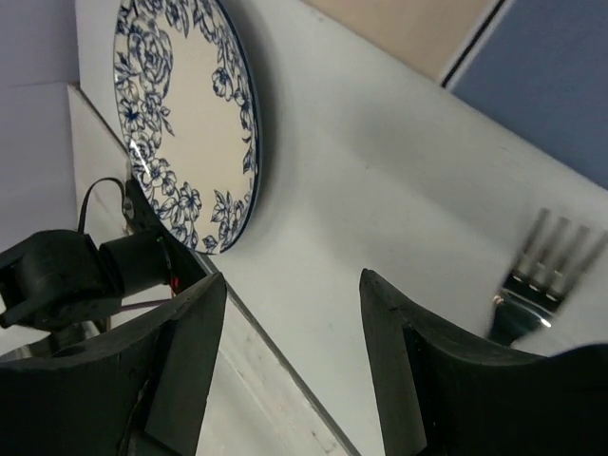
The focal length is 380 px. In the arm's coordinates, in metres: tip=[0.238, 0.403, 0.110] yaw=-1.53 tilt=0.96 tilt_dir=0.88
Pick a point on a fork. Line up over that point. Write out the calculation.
Fork: at (549, 266)
Where the gripper would land: (399, 236)
Offset right in the image: about 0.070 m
Offset up in the image: about 0.003 m
Image right, in the arm's axes = (cos(yaw), sin(yaw)) = (cos(-1.53), sin(-1.53)) = (0.041, -0.999)
Image up, in the arm's axes = (-sin(yaw), cos(yaw)) = (0.999, 0.041)
Move = offset right * image right + offset up * image up = 0.070 * (0.041, -0.999) + 0.003 * (0.999, 0.041) = (0.006, -0.070) m
Target = tip + move = (0.238, 0.403) + (0.006, -0.070) = (0.244, 0.333) m
Length of the move = sqrt(0.006^2 + (-0.070)^2) = 0.070 m
Lined up before the move (within 0.02 m)? 0.070 >= 0.02, so no
